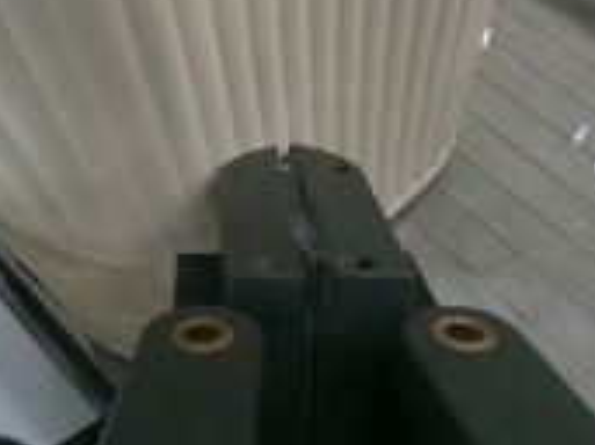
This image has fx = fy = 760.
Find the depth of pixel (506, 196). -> That's 6.8 in.
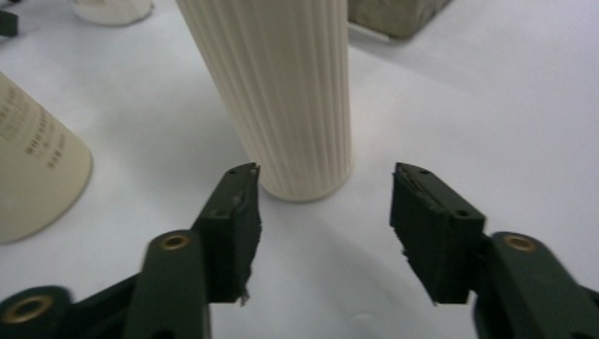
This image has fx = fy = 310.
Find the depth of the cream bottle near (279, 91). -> That's 4.2 in.
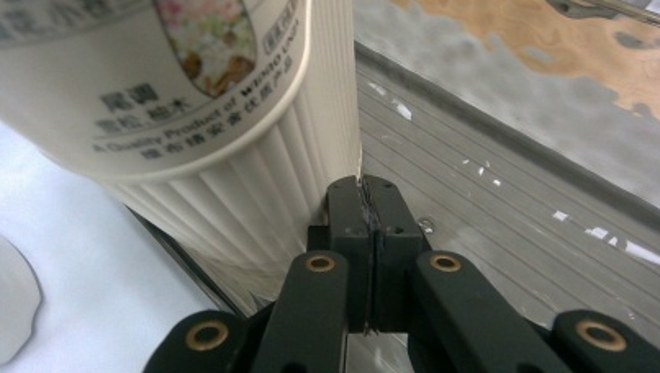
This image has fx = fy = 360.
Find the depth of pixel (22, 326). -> That's 6.3 in.
